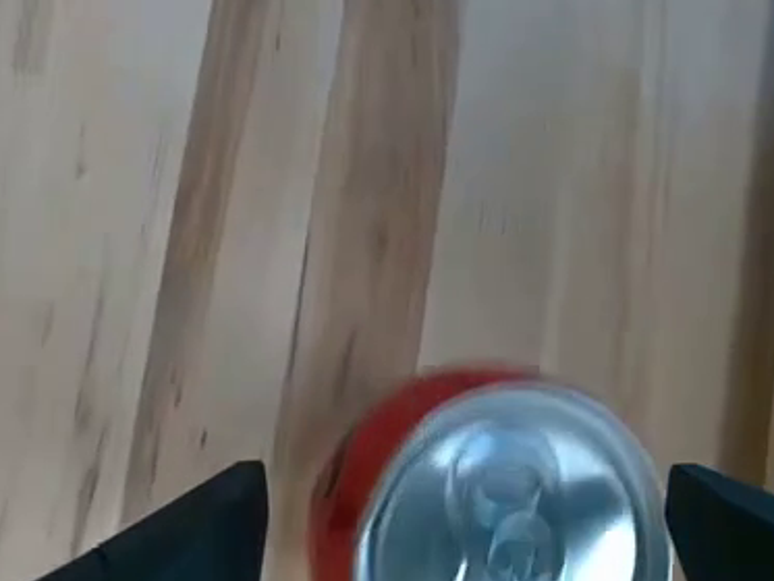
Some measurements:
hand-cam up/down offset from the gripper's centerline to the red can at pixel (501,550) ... Down by 1 cm.
